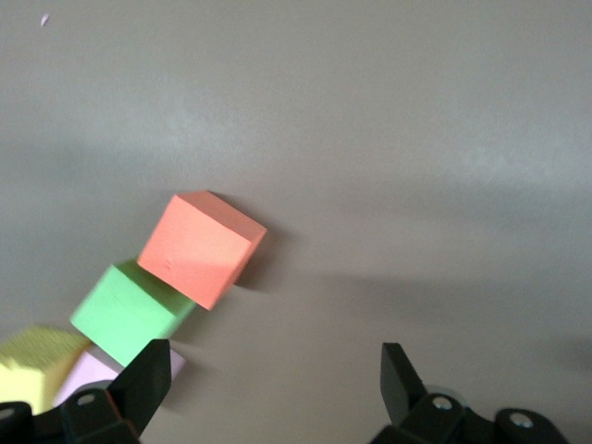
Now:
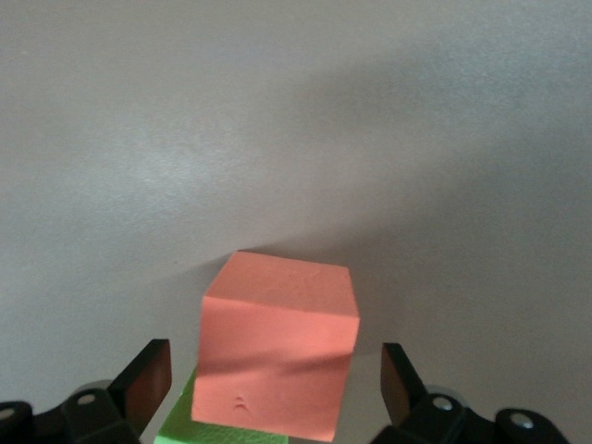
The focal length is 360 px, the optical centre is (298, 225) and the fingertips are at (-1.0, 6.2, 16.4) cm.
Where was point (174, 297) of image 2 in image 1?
[155, 202]
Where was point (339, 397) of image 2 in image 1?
[222, 284]
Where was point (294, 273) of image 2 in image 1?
[232, 214]
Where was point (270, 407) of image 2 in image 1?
[182, 274]
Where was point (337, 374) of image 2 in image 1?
[226, 270]
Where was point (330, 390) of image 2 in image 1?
[219, 278]
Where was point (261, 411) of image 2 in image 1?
[177, 274]
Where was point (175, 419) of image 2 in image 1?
[126, 264]
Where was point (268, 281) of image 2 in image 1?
[214, 208]
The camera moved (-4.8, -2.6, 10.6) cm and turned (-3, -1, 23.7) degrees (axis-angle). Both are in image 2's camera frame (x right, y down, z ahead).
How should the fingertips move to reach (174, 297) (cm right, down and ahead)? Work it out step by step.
In image 1: (155, 202)
Lens distortion: small
Without the rotation = (155, 202) rotated by (3, 1, -23.7) degrees = (161, 242)
Parallax in y = 242 − 297 = -55 px
Pixels from centre = 242 − 225 = 17 px
Depth = (focal length × move down − pixels from centre × move ahead) / parallax = (360 × (-2.6) − 17 × 10.6) / (-55) = (-936 − 180.2) / (-55) = -1116.2 / (-55) = 20.3 cm
Right of the camera = (x − centre x) × depth / focal length = (174 − 298) × 20.3 / 360 = -7.0 cm
Down from the camera = (y − centre y) × depth / focal length = (297 − 225) × 20.3 / 360 = 4.1 cm
Offset = (right, down, depth) − fingertips = (-7.0, 4.1, 20.3) − (-1.0, 6.2, 16.4) = (-6.0, -2.1, 3.9) cm
Between the fingers? no
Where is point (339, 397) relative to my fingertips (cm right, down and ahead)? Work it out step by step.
In image 1: (222, 284)
Lens distortion: small
Without the rotation = (222, 284) rotated by (3, 1, -23.7) degrees = (255, 289)
Parallax in y = 289 − 397 = -108 px
Pixels from centre = 289 − 225 = 64 px
Depth = (focal length × move down − pixels from centre × move ahead) / parallax = (360 × (-2.6) − 64 × 10.6) / (-108) = (-936 − 678.4) / (-108) = -1614.4 / (-108) = 14.9 cm
Right of the camera = (x − centre x) × depth / focal length = (339 − 298) × 14.9 / 360 = 1.7 cm
Down from the camera = (y − centre y) × depth / focal length = (397 − 225) × 14.9 / 360 = 7.1 cm
Offset = (right, down, depth) − fingertips = (1.7, 7.1, 14.9) − (-1.0, 6.2, 16.4) = (2.7, 0.9, -1.5) cm
Between the fingers? maybe
